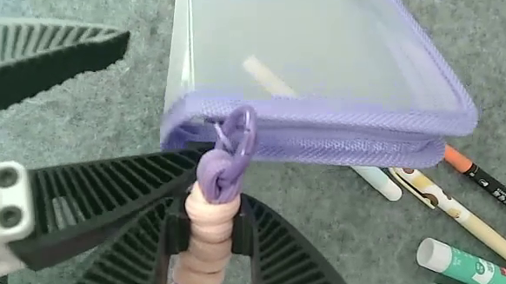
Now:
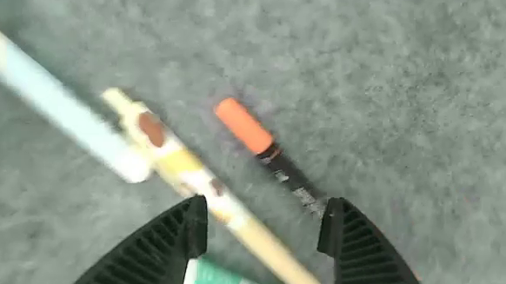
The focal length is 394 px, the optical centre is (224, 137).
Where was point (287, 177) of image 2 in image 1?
[487, 183]
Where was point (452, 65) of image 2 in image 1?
out of view
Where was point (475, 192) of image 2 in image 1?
out of view
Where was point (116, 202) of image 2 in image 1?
[387, 213]
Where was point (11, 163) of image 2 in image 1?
[327, 196]
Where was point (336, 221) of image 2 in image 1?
on the gripper
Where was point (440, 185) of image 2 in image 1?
out of view
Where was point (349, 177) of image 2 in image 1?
out of view
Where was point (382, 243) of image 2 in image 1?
on the gripper
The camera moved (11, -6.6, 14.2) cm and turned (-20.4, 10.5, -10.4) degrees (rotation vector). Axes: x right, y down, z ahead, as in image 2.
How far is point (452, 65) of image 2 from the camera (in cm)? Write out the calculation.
Match in image 1: out of view, so can't triangulate
Estimated depth ≈ 18.9 cm
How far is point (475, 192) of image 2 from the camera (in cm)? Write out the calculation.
Match in image 1: out of view, so can't triangulate
Estimated depth ≈ 21.0 cm
